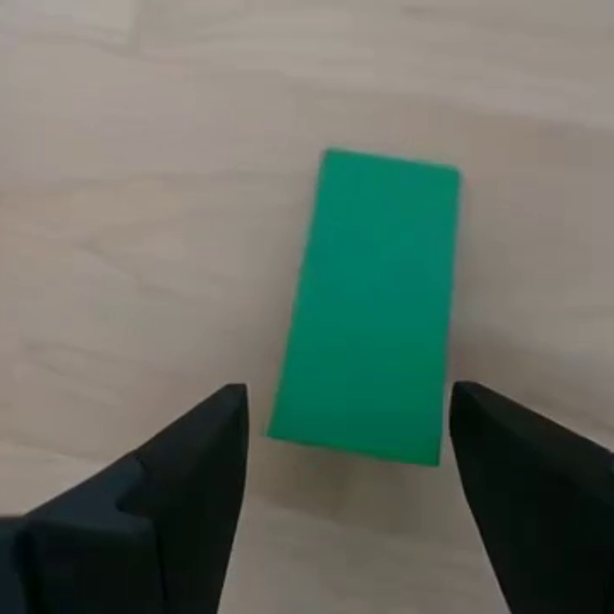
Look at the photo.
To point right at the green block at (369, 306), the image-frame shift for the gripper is up.
